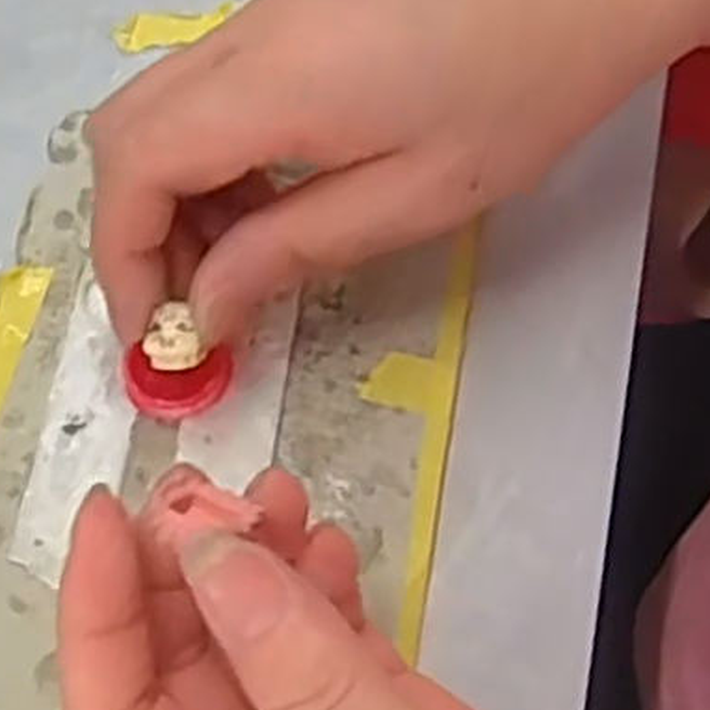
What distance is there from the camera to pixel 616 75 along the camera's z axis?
26.4cm

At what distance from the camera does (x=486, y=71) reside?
245 millimetres

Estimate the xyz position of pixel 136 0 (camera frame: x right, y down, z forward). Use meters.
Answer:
(-0.069, -0.111, 0.348)

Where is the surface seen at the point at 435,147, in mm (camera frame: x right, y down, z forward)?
(17, -45, 251)

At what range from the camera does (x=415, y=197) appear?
0.843ft

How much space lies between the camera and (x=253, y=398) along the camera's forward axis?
285 millimetres

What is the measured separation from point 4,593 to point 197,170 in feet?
0.368

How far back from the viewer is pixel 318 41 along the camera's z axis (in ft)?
0.785

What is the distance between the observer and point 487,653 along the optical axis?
0.880ft

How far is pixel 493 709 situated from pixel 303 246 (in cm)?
11.2

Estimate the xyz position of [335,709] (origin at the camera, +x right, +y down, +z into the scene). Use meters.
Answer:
(-0.004, 0.059, 0.193)

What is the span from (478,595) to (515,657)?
1.6 cm

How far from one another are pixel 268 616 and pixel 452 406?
104mm

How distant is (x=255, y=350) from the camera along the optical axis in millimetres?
288

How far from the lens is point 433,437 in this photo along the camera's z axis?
285mm

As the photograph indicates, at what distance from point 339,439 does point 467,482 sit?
32mm

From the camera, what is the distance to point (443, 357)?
293 millimetres

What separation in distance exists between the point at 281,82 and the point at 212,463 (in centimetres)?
9.6
